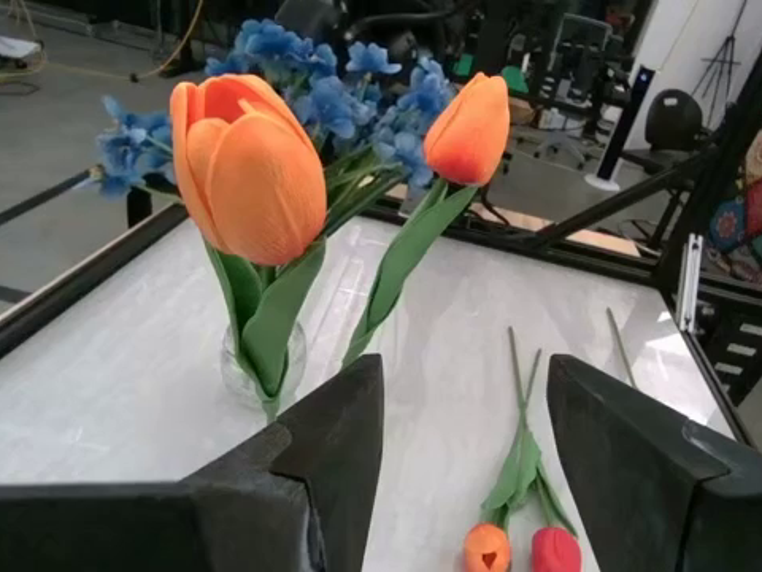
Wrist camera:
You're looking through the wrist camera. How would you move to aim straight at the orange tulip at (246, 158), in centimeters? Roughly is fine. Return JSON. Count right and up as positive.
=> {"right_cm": -5, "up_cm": 5}
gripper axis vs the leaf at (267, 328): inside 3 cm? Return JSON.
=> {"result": false}
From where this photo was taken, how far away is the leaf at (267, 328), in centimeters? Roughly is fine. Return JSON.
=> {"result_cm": 16}
